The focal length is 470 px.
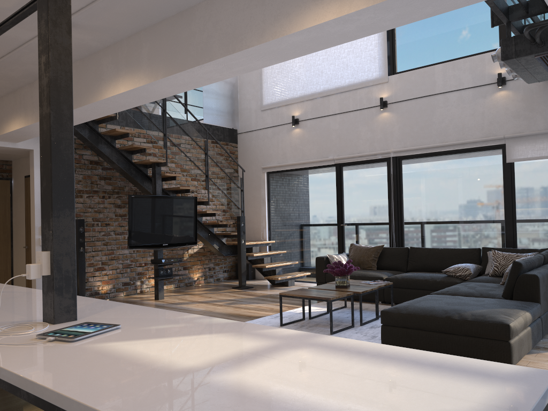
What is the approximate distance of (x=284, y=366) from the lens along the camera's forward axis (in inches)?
50.4

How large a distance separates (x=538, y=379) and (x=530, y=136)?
19.0 ft

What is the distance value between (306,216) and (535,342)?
4.95m

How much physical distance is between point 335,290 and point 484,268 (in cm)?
218

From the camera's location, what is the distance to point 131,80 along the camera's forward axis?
12.8 ft

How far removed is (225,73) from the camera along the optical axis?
357cm

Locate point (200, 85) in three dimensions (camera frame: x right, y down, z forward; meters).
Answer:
(-0.59, -1.04, 3.85)

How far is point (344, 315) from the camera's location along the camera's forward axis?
5.41 m

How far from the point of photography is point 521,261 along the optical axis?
425 cm

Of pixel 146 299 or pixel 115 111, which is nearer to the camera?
pixel 115 111

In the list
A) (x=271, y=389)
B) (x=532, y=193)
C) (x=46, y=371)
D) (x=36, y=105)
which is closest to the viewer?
(x=271, y=389)

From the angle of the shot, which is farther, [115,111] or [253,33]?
[115,111]

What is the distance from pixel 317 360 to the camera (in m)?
1.32

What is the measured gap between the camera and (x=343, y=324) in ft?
16.2

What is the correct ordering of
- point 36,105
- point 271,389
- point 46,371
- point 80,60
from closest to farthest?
1. point 271,389
2. point 46,371
3. point 80,60
4. point 36,105

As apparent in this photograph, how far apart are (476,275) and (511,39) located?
9.37 feet

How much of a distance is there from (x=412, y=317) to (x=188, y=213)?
429 cm

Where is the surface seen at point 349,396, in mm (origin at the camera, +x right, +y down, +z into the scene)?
(166, 406, 1047)

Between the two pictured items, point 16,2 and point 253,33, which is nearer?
point 253,33

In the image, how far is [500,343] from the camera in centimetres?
333

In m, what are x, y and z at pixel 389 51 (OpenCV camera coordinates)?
(1.80, -2.50, 7.36)

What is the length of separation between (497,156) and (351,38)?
430cm

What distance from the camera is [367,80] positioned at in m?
7.57
